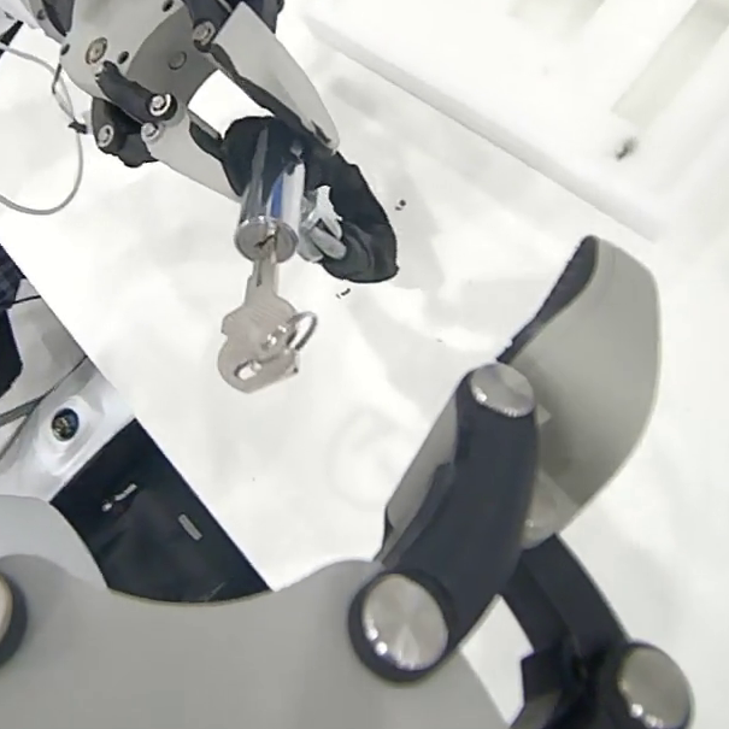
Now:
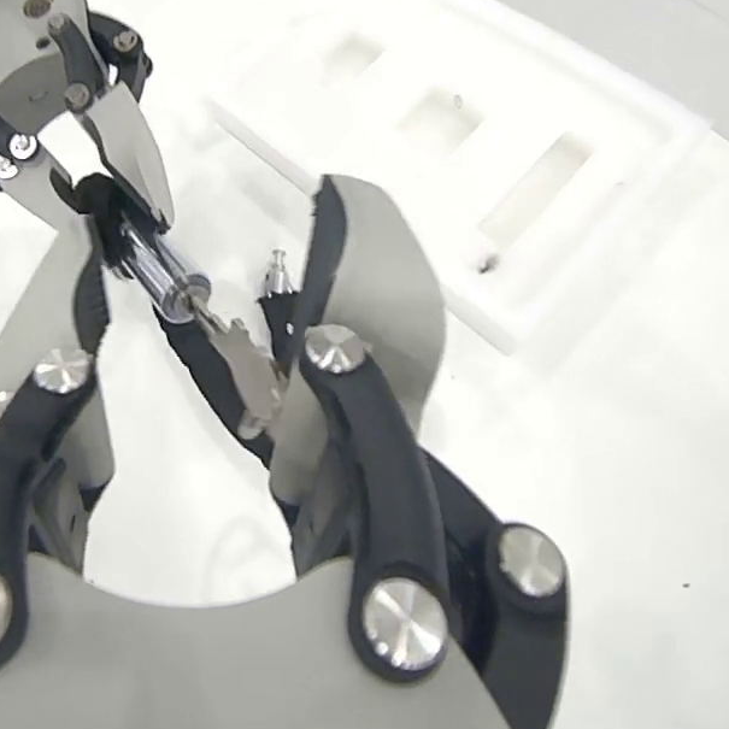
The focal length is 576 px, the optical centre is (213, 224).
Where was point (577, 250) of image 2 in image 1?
[728, 122]
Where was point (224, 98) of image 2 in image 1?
[321, 10]
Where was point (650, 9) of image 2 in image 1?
out of view
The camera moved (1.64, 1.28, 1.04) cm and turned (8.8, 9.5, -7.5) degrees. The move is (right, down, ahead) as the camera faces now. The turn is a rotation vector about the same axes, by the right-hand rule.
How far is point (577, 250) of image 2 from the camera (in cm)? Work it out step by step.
Match in image 1: (728, 122)
Lens distortion: too large to triangulate
Estimated depth ~ 37.0 cm
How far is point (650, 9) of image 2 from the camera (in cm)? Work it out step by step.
Match in image 1: out of view, so can't triangulate
Estimated depth ~ 100.5 cm
